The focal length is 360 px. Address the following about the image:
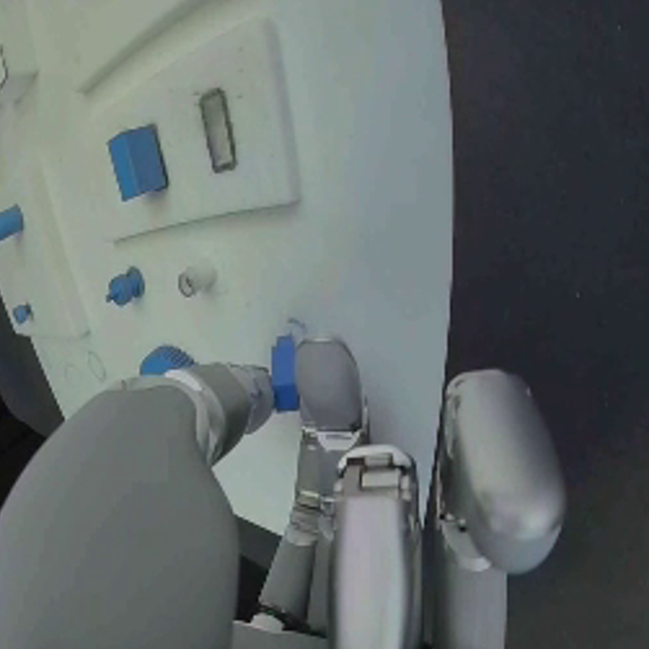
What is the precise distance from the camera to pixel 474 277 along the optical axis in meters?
0.118

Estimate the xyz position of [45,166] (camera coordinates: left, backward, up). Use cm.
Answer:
(16.6, -17.3, 9.1)

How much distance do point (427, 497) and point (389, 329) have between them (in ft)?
0.217

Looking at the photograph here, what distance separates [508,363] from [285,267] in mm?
89

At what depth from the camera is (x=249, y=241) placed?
0.474 ft

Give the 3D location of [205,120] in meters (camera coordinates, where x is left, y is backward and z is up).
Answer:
(0.041, -0.123, 0.063)

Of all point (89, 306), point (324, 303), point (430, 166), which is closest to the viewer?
point (430, 166)

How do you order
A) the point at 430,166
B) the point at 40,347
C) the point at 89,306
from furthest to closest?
the point at 40,347, the point at 89,306, the point at 430,166

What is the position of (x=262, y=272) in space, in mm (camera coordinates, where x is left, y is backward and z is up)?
(25, -148, 18)

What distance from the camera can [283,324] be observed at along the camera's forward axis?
6.03 inches

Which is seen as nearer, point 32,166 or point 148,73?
point 148,73

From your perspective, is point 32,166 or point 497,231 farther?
point 32,166

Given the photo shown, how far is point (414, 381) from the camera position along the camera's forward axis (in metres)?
0.138

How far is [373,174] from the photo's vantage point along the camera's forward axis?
0.117m

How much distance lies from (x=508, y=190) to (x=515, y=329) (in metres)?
0.037

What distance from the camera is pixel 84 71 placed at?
131 millimetres

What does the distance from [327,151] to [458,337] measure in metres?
0.068

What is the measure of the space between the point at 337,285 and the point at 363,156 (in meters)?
0.040

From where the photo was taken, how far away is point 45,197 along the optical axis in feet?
0.590

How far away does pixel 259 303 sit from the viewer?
15.4 cm

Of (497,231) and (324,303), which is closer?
(497,231)

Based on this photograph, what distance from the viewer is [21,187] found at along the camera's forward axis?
0.179 m

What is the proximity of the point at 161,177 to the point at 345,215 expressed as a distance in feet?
0.251
